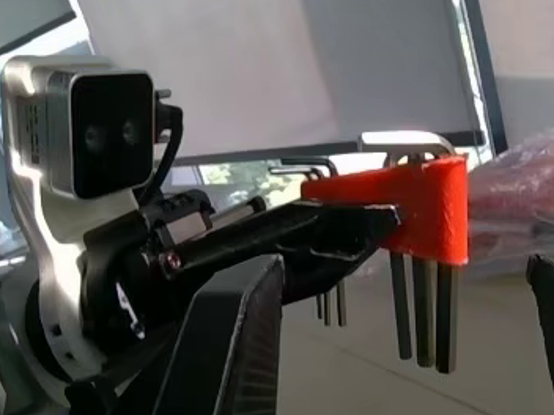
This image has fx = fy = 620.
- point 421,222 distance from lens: 6.7 in
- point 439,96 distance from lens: 40.9 in
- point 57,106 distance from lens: 8.0 in
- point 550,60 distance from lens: 33.7 in
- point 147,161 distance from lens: 8.7 in
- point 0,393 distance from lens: 9.4 in
